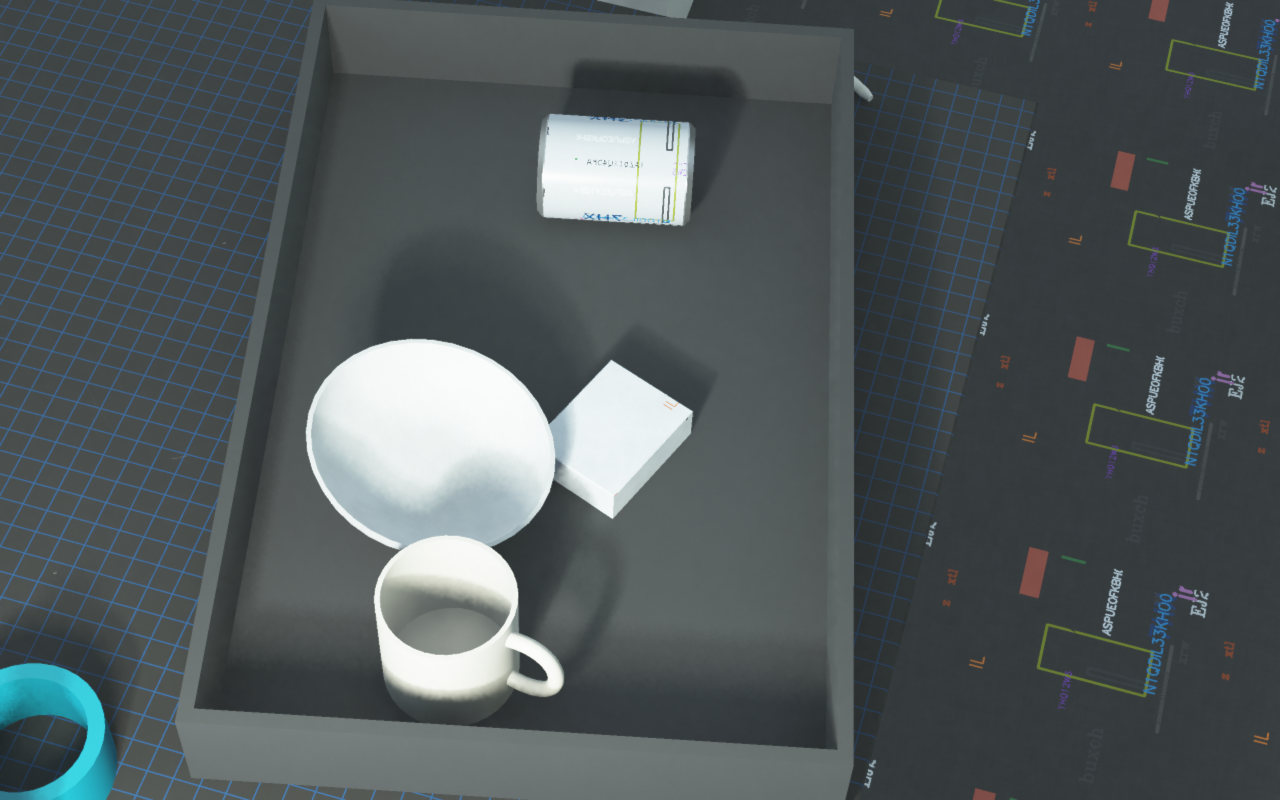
The distance from the camera to the bowl at (429, 444) is 150 cm.
The box at (616, 437) lies at roughly 152 cm from the camera.
The bowl at (429, 444) lies at a distance from the mug at (453, 618) of about 12 cm.
In camera coordinates, the mug at (453, 618) has a depth of 146 cm.
Between the surface at (683, 3) and the surface at (763, 519), the one lying at greater depth is the surface at (683, 3).
The surface at (591, 712) has a depth from the camera of 143 cm.
